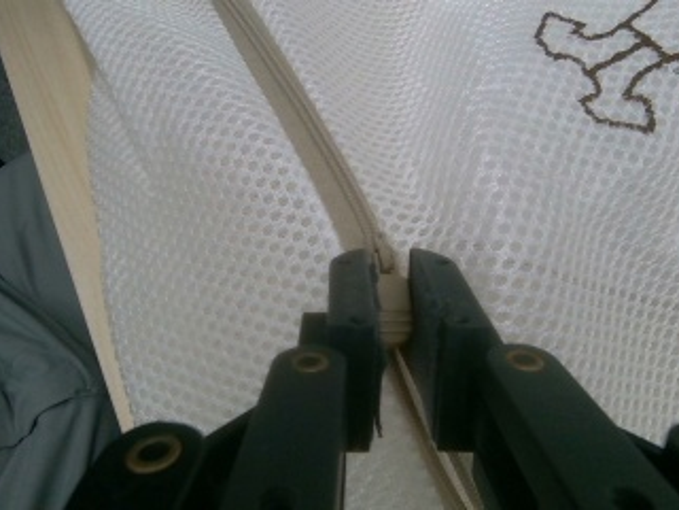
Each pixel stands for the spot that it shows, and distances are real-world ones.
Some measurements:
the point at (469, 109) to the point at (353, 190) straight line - 6 cm
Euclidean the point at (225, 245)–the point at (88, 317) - 11 cm
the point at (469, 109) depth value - 15 cm
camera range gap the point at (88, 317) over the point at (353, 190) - 7 cm
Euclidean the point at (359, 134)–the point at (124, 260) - 8 cm
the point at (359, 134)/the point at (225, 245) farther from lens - the point at (359, 134)
